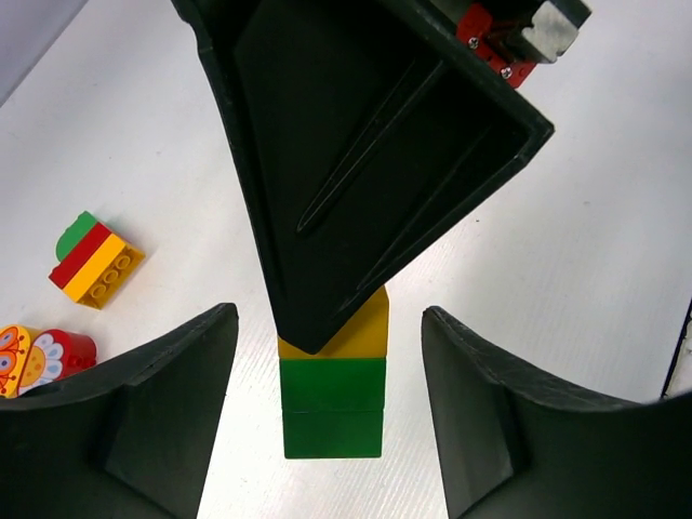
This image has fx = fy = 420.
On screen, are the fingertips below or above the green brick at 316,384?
above
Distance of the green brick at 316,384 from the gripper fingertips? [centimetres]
approx. 2.8 cm
